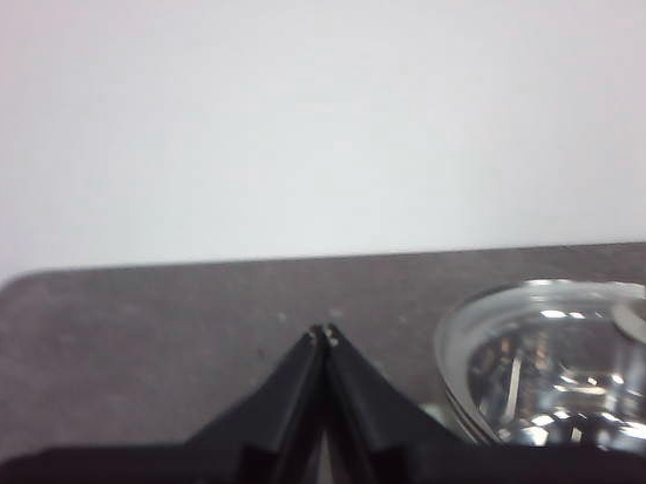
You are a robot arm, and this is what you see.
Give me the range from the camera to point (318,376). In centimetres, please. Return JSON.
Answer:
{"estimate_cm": 10.8}
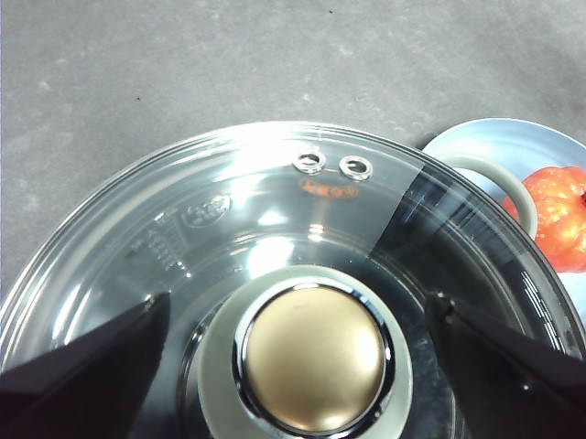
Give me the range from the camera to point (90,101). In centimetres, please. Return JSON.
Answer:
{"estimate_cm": 38.4}
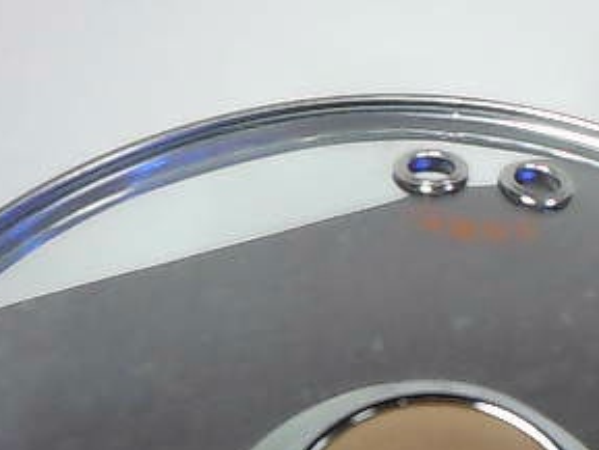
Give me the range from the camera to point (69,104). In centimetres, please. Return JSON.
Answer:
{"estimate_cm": 79.9}
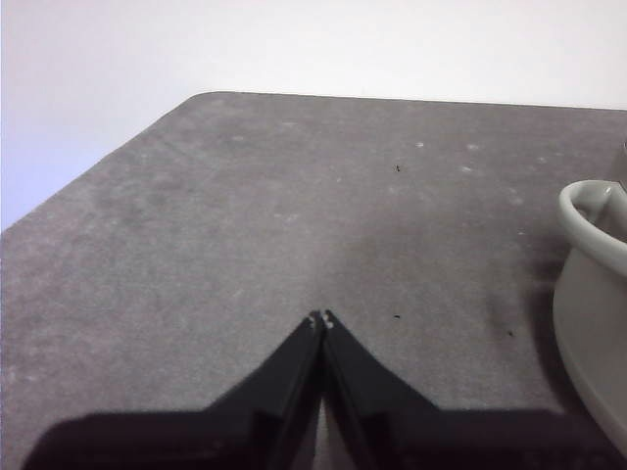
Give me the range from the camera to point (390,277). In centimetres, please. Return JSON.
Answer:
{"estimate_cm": 33.7}
